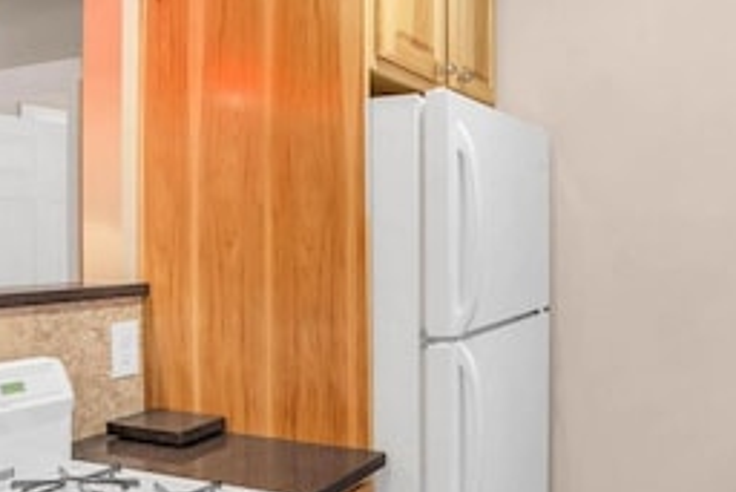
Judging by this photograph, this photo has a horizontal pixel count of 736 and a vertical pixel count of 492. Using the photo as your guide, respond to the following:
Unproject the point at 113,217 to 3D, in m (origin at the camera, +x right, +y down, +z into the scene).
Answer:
(-0.66, -0.08, 2.08)

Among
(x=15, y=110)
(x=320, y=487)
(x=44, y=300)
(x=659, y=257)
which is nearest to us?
(x=320, y=487)

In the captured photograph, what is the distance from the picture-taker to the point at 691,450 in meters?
2.24

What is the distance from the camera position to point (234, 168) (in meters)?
1.90

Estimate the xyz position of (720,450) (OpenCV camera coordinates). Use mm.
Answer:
(1031, 586, 2200)

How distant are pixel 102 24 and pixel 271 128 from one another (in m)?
0.63

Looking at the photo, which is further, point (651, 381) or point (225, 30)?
point (651, 381)

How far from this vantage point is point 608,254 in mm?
2326

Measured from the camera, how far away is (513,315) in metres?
2.04

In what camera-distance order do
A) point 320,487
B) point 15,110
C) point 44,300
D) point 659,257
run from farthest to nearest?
point 15,110 → point 659,257 → point 44,300 → point 320,487

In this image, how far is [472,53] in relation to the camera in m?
2.27

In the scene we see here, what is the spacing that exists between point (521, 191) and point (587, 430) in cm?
82

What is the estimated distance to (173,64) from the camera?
2008 millimetres

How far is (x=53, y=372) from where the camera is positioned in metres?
1.71

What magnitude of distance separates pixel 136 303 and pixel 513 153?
1.05 m

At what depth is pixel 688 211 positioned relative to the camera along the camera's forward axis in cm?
222

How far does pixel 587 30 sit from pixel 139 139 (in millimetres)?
1371

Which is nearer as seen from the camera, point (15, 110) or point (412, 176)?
point (412, 176)

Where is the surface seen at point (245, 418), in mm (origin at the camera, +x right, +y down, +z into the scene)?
(-284, 409, 1924)

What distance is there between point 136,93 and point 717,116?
5.39ft

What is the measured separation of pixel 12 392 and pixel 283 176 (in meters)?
0.71

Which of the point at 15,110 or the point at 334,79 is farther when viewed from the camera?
the point at 15,110

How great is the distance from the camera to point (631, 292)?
90.5 inches
